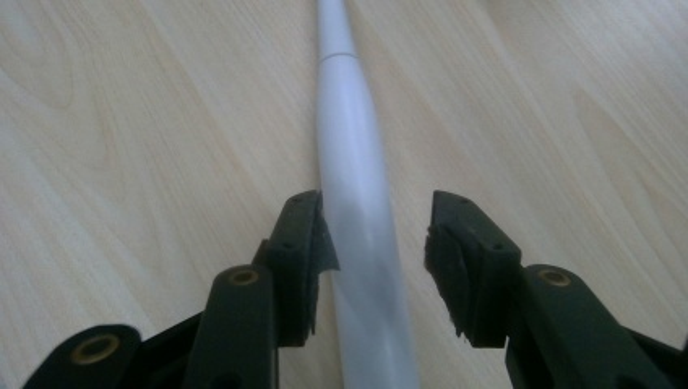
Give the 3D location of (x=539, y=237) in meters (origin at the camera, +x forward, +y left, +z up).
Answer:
(0.149, -0.083, -0.018)

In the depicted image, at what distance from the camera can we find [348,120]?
0.12 m

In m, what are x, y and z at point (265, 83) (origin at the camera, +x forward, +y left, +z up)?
(0.151, 0.033, 0.047)

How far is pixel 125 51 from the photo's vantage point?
14.8 cm

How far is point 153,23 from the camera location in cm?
15.1

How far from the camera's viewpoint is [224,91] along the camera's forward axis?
149 mm

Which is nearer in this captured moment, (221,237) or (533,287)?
(533,287)

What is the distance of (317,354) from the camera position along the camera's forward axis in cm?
13.4

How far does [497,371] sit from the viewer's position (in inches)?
5.45

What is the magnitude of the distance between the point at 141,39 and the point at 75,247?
8.9 centimetres

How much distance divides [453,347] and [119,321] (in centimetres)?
12.8

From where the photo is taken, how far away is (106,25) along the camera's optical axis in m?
0.15

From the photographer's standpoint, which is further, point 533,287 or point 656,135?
point 656,135

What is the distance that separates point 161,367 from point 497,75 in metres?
0.17

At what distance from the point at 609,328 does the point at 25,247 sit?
0.586ft

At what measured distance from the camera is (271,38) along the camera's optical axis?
0.508 feet

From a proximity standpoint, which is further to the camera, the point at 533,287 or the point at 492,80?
the point at 492,80

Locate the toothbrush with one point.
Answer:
(357, 201)
